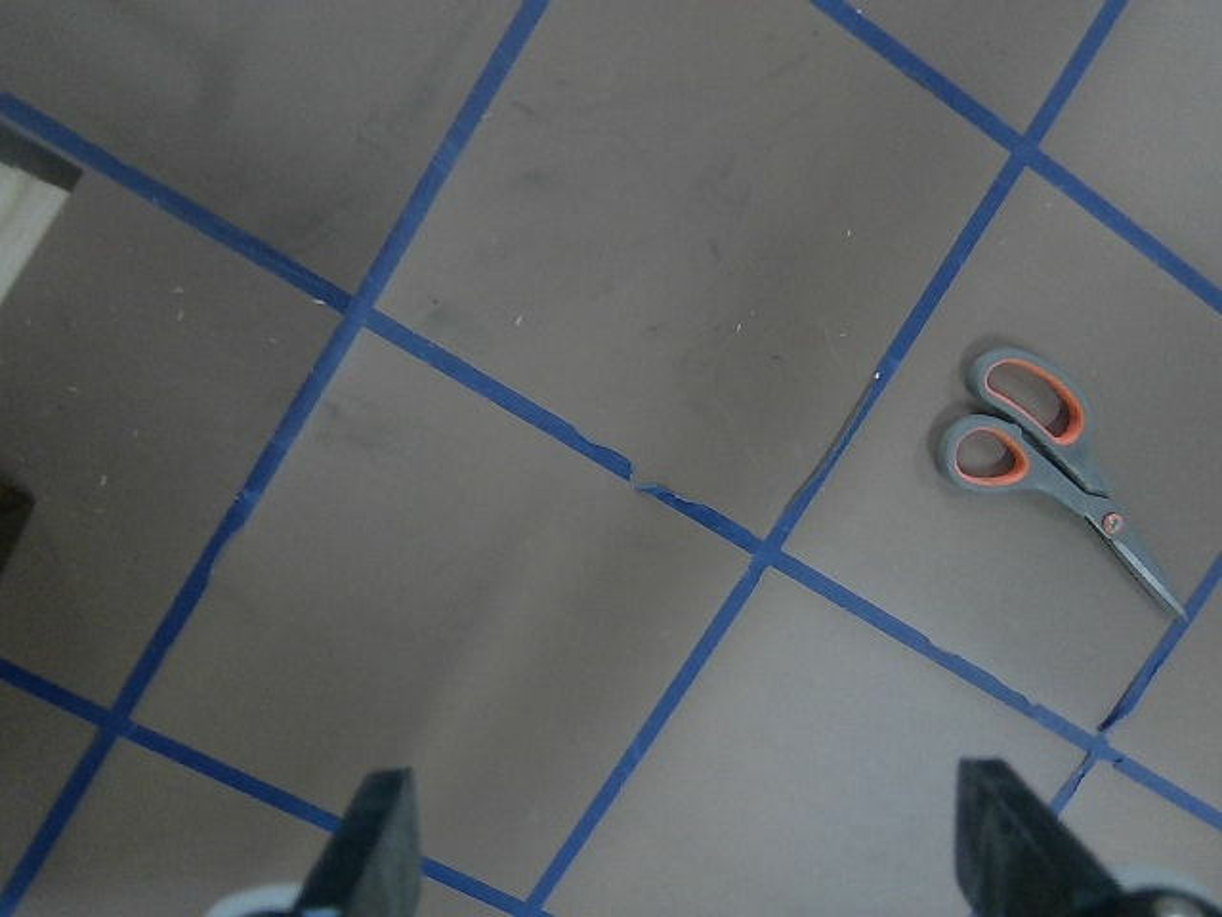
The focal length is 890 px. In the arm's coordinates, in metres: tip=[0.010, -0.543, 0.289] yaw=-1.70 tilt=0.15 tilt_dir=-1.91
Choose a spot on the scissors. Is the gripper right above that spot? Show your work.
Scissors: at (1051, 459)
Going straight down, the gripper lands at: (561, 502)
Error right in the picture ≈ 0.261 m
Error up in the picture ≈ 0.012 m
Picture right, in the arm's axes = (cos(yaw), sin(yaw)) = (cos(-1.70), sin(-1.70)) = (-0.129, -0.992)
Picture up, in the arm's axes = (-sin(yaw), cos(yaw)) = (0.992, -0.129)
Move = error right × picture right + error up × picture up = 0.261 × (-0.129, -0.992) + 0.012 × (0.992, -0.129) = (-0.022, -0.260) m
Target = tip + move = (0.010, -0.543) + (-0.022, -0.260) = (-0.012, -0.803) m
Distance to move = √((-0.022)² + (-0.260)²) = 0.261 m
Lined up (within 0.02 m)? 0.261 ≥ 0.02, so no
